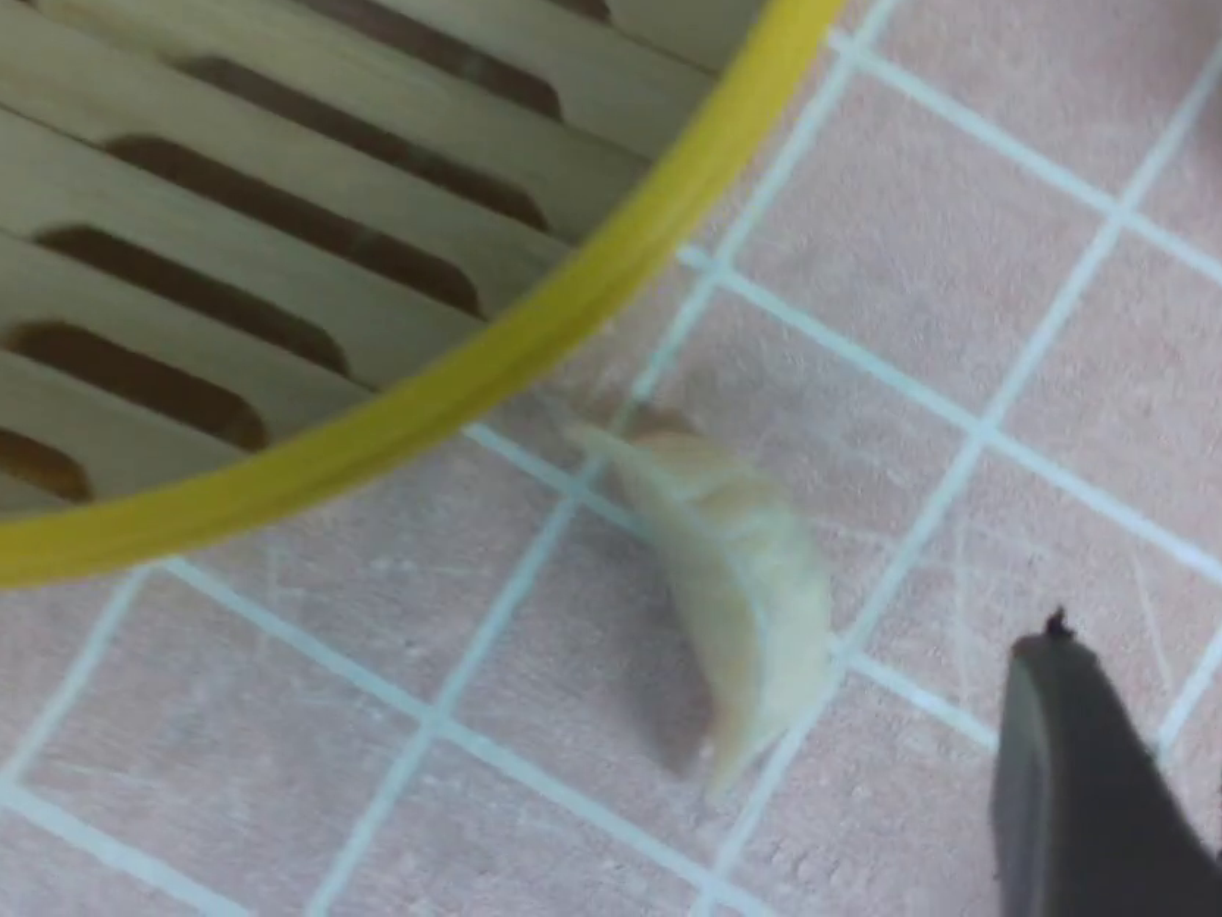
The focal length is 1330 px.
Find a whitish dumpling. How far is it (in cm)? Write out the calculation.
Position in the image: (752, 591)
Endpoints: (672, 434), (786, 730)
Span in pixels = √((786 - 672)² + (730 - 434)²) = 317 px
True span ≈ 4.9 cm
Depth = focal length × true span / span in pixels = 1330 × 4.9 / 317 = 20.6 cm
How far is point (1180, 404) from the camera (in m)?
0.207
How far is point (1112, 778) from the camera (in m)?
0.088
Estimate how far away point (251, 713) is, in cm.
20.0
